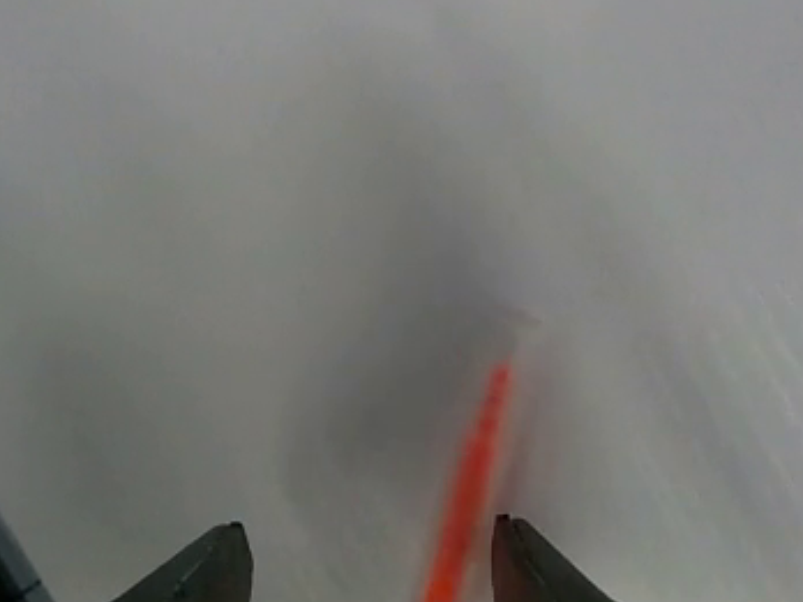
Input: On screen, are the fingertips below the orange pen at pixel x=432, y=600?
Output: No.
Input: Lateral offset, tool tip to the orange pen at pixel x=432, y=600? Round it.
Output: Around 0.01 meters to the right.
